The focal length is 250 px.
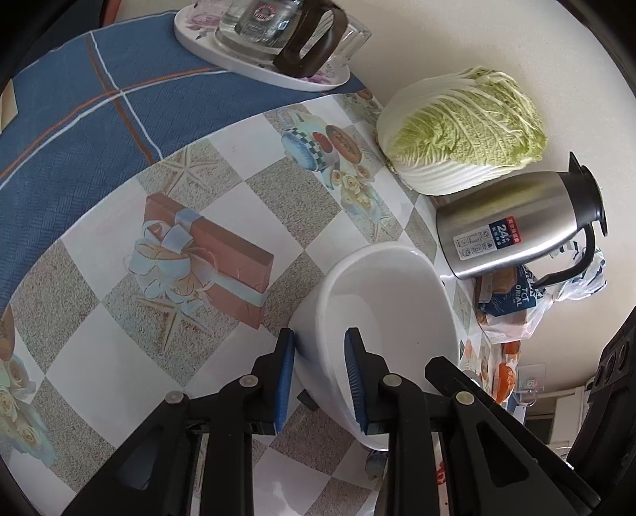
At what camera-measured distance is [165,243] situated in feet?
0.397

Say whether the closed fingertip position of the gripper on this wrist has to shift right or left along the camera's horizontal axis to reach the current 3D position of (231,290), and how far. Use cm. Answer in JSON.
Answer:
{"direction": "left", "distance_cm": 5.1}

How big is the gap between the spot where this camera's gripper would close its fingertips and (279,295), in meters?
0.042

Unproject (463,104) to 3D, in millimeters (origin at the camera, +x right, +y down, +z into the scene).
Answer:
(142, -164, 162)

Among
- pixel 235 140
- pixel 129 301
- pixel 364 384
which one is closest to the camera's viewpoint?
pixel 364 384

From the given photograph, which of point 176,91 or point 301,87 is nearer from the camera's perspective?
point 176,91

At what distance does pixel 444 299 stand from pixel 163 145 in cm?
21.8

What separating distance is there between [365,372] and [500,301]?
36.2 cm

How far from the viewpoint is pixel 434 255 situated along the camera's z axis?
29.6 centimetres

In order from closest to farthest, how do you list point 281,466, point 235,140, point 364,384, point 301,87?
point 364,384 → point 281,466 → point 235,140 → point 301,87

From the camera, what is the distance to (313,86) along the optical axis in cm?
22.0

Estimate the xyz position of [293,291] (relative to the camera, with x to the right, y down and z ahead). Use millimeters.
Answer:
(-16, 13, 165)

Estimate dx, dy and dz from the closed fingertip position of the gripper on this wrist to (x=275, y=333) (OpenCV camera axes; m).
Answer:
(-0.026, 0.004, 0.020)

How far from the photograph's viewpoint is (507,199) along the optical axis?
236 mm

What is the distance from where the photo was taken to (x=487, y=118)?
157 millimetres

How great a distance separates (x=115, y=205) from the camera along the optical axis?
104 mm

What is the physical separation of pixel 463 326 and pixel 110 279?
1.298ft

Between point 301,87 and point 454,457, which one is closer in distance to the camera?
point 454,457

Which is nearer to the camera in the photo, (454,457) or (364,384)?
(454,457)

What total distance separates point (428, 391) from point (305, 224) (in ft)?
0.496

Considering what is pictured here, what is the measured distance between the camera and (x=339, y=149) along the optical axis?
0.230 m

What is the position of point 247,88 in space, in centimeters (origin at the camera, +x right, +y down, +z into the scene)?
(-6.8, -17.9, 18.0)

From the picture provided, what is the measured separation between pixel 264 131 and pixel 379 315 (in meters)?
0.179

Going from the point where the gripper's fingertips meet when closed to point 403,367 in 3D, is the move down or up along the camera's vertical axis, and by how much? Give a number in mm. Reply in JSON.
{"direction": "down", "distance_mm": 36}

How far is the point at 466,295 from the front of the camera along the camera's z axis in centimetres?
34.4

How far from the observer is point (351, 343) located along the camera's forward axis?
0.337ft

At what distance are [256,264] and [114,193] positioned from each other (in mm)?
106
